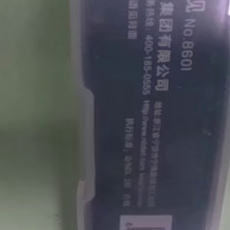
**Question:** Where along the depth axis is the point at (107, 82), counting from the camera? I need it in millimetres. A rough figure will do.
**Answer:** 106 mm

**Question:** How far away from the viewer does the point at (180, 214) sit? I need it in millimetres. A rough figure will do.
**Answer:** 122 mm

**Question:** How far off is the point at (131, 186) from whoever took this picture? I need it in millimetres. A rough figure will do.
**Answer:** 118 mm

**Question:** Compute the depth of the point at (56, 209) in camera coordinates. I need it in millimetres. A rough figure will do.
**Answer:** 139 mm

**Question:** I want to know how far the point at (224, 42) is from the camera. I need it in millimetres. A rough figure will do.
**Answer:** 103 mm

